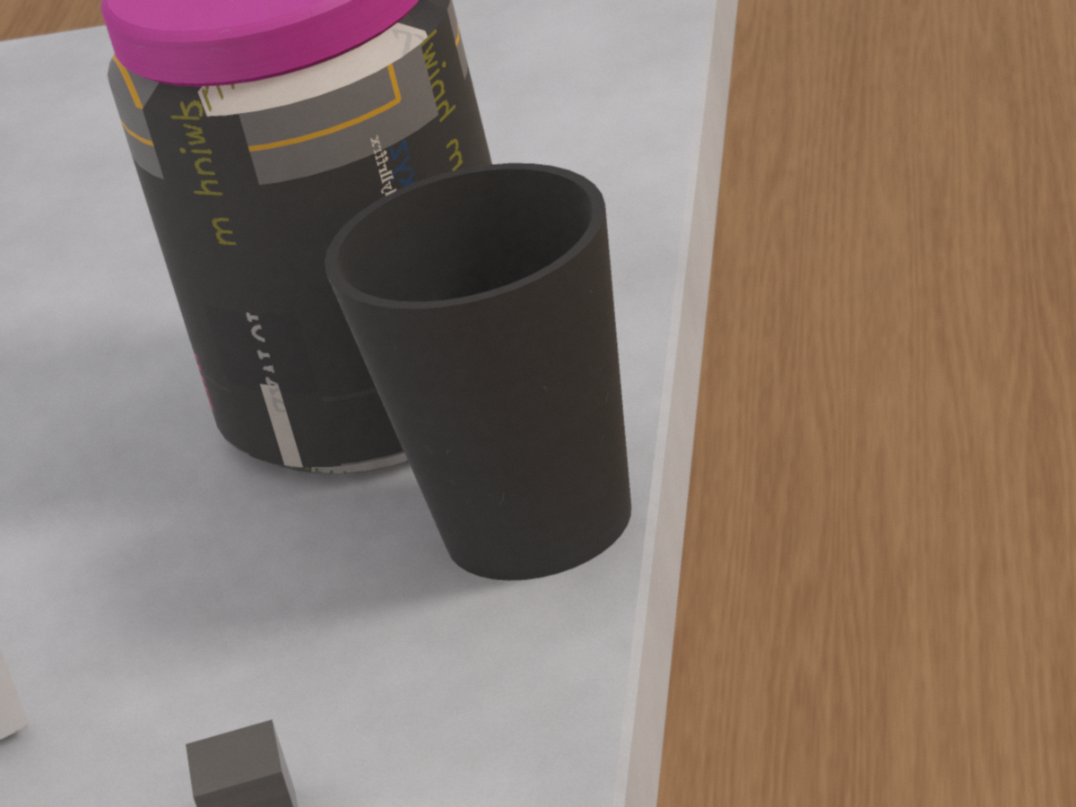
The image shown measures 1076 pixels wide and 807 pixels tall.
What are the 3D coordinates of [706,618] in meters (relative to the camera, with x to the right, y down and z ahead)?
(0.111, 0.141, 1.985)

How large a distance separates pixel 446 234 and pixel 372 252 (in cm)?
2.1

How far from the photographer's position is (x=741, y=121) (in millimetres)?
2585

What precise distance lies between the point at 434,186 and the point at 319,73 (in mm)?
38

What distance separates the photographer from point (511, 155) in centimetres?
91.6

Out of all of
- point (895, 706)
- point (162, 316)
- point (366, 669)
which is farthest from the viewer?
point (895, 706)

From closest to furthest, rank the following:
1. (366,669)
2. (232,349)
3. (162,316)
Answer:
(366,669), (232,349), (162,316)

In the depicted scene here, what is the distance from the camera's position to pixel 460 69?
752 mm

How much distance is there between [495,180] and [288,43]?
59 mm

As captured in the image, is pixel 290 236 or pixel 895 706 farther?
pixel 895 706

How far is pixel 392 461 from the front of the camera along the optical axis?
77.4 cm

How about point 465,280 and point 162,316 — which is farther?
point 162,316

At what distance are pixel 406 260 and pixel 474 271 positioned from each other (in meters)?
0.018

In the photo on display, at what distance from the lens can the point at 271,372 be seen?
0.761 metres

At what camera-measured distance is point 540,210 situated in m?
0.723

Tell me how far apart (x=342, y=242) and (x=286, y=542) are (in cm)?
9.0

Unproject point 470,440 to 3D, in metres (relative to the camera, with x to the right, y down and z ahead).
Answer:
(-0.016, 0.009, 0.695)

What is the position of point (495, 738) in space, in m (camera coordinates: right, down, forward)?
(-0.009, 0.075, 0.671)

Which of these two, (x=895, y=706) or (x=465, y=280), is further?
(x=895, y=706)

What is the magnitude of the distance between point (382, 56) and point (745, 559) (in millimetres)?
1332

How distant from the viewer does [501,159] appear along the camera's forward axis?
3.002ft

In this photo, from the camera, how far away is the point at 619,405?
2.348 ft

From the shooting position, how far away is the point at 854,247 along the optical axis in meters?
2.360
